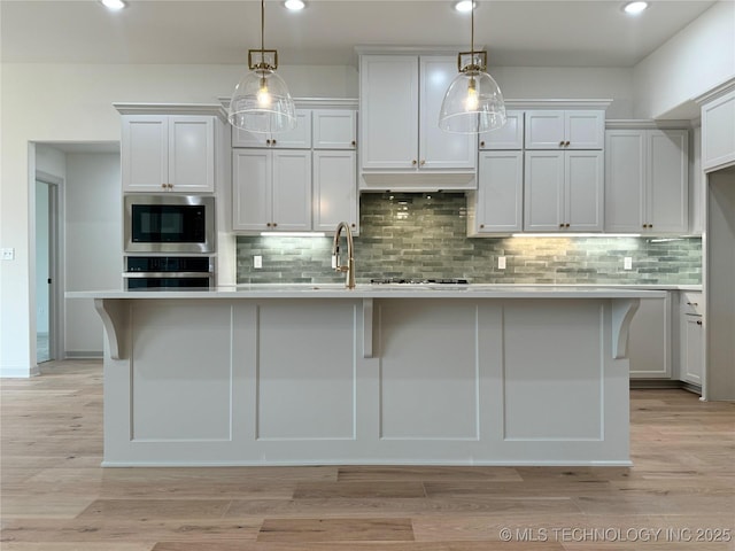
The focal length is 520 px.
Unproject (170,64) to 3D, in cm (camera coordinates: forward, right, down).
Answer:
(491, -186, -199)

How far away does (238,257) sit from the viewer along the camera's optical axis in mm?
5004

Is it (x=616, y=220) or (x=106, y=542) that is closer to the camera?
(x=106, y=542)

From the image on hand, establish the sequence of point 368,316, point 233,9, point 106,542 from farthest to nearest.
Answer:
1. point 233,9
2. point 368,316
3. point 106,542

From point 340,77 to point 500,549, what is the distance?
4.28 m

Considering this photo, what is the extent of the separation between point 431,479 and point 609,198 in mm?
3418

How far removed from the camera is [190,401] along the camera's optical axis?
8.63ft

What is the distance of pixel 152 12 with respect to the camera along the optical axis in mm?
3912

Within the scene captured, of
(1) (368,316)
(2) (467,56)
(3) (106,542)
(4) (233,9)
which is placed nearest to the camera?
(3) (106,542)

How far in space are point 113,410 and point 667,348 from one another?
4.38 metres

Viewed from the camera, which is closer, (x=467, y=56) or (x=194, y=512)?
(x=194, y=512)

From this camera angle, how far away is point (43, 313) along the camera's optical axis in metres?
8.15

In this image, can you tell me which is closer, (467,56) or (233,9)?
(233,9)

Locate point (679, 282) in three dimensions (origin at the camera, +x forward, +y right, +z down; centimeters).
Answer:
(498, 299, 7)

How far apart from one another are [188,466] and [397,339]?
4.05 feet

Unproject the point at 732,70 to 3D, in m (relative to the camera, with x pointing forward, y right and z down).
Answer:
(3.73, 2.62, -1.47)

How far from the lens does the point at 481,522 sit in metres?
2.05

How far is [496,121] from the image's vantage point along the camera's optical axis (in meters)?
2.88

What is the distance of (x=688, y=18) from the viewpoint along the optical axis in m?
4.06

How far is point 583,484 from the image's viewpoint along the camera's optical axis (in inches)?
94.6

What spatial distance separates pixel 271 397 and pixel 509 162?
3146 millimetres

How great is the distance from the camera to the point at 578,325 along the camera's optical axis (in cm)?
265

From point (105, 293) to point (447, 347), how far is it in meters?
1.66
